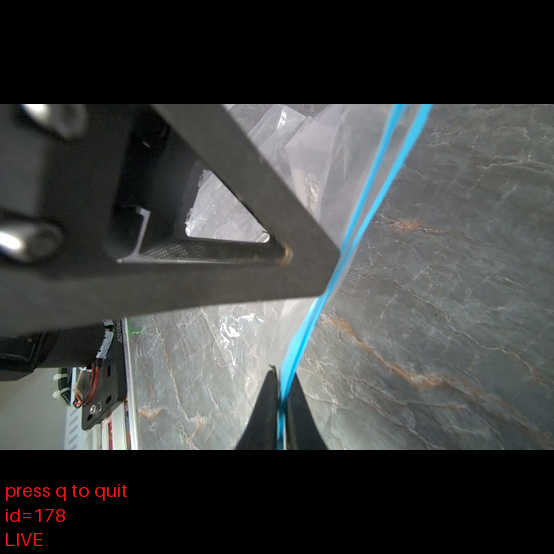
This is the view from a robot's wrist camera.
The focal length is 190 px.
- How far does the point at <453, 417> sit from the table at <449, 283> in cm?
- 8.2 cm
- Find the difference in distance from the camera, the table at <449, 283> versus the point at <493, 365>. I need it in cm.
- 2.4 cm
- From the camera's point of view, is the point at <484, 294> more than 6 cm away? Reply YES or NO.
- YES
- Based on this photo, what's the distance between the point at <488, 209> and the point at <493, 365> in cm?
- 10.7 cm
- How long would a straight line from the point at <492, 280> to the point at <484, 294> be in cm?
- 1.1 cm
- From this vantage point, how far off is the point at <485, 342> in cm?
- 12.5 cm
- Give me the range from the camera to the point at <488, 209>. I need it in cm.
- 14.9 cm
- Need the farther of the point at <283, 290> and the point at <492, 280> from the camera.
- the point at <492, 280>
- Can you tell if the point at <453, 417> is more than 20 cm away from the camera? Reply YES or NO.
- NO
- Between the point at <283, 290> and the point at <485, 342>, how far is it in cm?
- 15.0 cm
